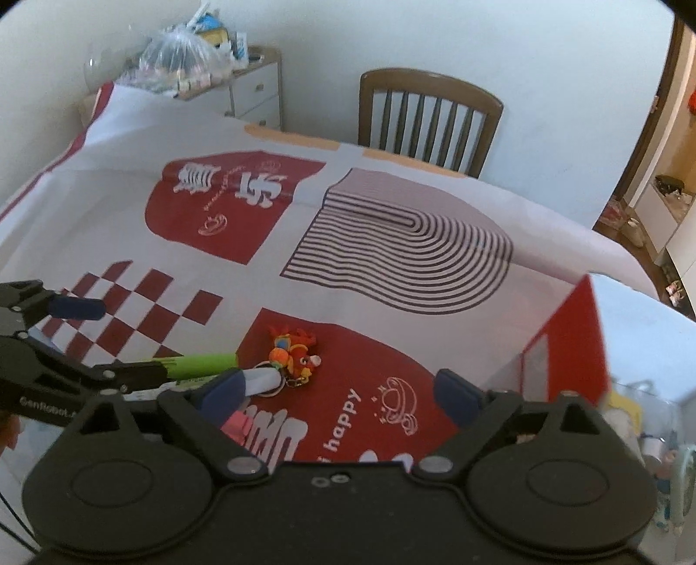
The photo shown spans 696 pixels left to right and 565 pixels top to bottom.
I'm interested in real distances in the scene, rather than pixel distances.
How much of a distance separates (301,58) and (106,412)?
46.90 inches

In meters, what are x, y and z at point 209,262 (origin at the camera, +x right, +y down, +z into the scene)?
(-0.131, -0.035, 0.305)

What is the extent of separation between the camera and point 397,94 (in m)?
0.878

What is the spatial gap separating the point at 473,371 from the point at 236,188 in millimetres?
335

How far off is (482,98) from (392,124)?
0.321 meters

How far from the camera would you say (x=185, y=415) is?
2.81 inches

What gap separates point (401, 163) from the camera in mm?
440

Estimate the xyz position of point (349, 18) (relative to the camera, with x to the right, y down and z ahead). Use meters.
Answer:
(0.027, -0.881, 0.741)

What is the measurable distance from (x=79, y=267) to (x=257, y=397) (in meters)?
0.286

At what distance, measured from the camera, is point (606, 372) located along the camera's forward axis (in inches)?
5.05

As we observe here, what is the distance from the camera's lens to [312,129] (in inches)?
43.37

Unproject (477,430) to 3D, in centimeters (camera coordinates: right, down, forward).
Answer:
(3.3, 3.2, 6.8)

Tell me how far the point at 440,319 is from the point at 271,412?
16.1 cm

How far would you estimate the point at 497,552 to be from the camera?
0.110 feet

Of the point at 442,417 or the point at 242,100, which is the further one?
the point at 242,100

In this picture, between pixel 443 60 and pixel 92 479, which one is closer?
pixel 92 479

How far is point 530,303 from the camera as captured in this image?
289 millimetres

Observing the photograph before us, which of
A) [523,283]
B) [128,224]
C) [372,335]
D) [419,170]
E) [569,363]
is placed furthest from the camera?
[419,170]

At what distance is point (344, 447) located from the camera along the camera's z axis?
7.91 inches

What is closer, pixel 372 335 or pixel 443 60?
pixel 372 335

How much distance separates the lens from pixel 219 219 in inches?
13.52

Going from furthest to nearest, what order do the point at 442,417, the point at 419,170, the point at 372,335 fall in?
the point at 419,170 → the point at 372,335 → the point at 442,417

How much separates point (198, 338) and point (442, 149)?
1.028m
